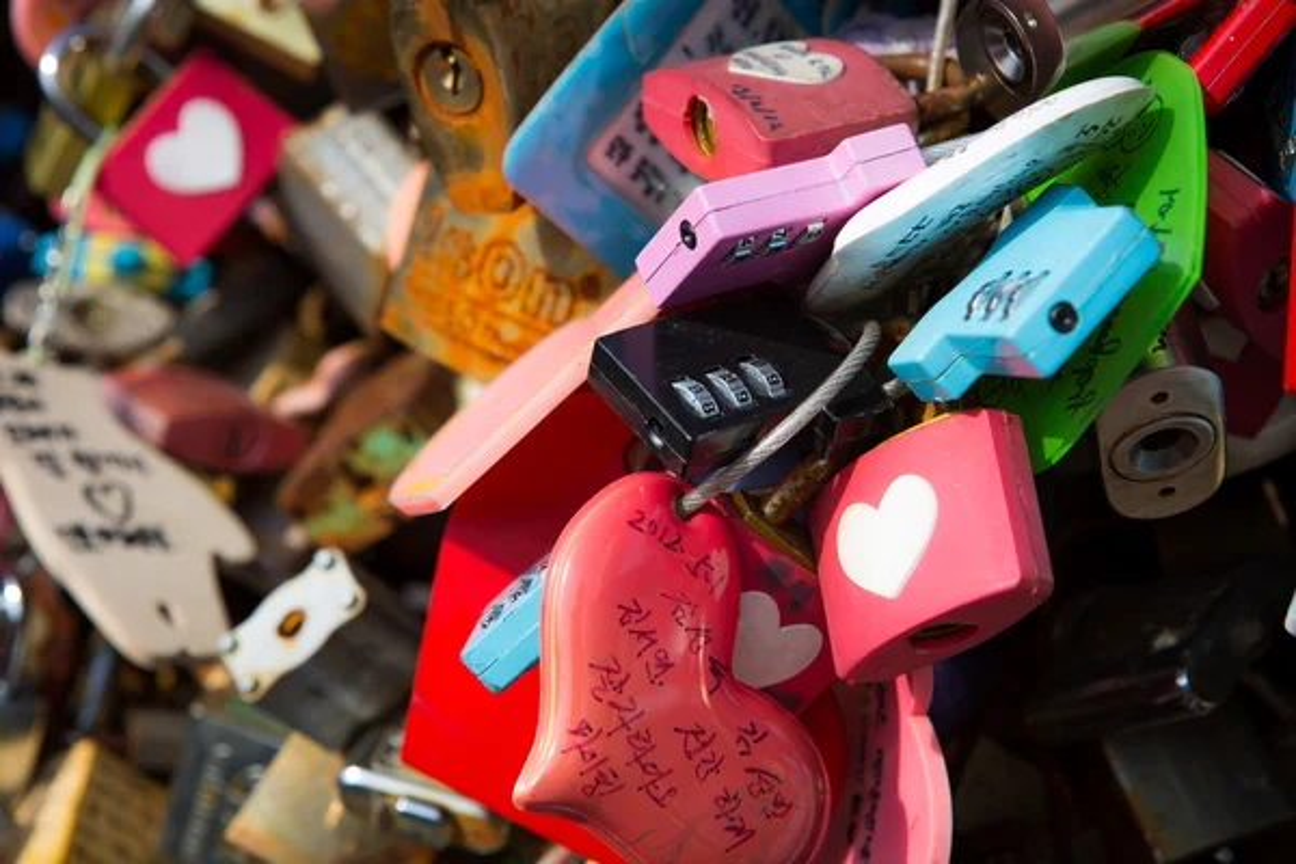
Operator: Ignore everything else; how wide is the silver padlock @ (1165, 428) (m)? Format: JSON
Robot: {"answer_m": 0.025}
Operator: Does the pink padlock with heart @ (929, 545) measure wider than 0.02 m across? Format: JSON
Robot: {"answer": true}
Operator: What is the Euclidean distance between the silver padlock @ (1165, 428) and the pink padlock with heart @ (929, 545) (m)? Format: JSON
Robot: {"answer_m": 0.065}
